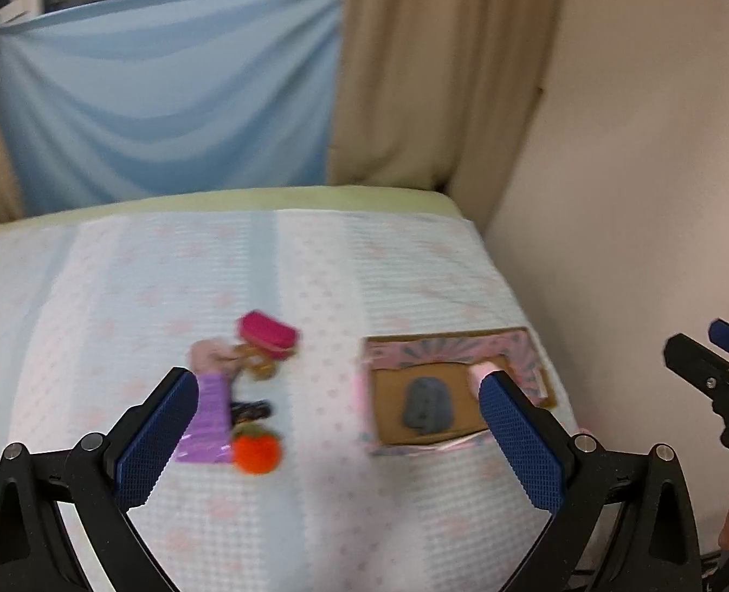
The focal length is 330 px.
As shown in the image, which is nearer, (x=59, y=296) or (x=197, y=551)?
(x=197, y=551)

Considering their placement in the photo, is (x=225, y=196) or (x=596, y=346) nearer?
(x=596, y=346)

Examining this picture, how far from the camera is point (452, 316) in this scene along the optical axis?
69.2 cm

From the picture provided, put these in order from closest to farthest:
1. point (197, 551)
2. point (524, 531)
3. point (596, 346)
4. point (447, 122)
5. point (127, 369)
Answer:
point (197, 551) → point (524, 531) → point (127, 369) → point (596, 346) → point (447, 122)

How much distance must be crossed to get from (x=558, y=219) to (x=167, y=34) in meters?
1.091

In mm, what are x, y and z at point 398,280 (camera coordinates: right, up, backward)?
(76, 34, -734)

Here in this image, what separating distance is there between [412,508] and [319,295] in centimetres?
44.3

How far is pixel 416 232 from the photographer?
86.2cm

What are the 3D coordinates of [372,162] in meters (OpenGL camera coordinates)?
(0.026, 0.363, -0.856)

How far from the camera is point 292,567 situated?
1.117 feet

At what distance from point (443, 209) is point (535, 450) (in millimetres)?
937

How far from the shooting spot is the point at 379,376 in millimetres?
528

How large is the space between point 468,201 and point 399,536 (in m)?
0.894

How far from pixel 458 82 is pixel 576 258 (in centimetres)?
51.1

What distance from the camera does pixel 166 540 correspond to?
1.053 ft

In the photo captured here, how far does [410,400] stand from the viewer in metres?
0.502

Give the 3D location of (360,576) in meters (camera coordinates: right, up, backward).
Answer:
(0.004, -0.397, -0.345)

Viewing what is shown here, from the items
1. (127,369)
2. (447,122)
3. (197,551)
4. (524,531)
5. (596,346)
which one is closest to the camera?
(197,551)

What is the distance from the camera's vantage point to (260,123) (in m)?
0.837

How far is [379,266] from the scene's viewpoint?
0.758 meters

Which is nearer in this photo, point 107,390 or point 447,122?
point 107,390

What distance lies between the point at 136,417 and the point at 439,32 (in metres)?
0.850

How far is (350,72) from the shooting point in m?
0.653
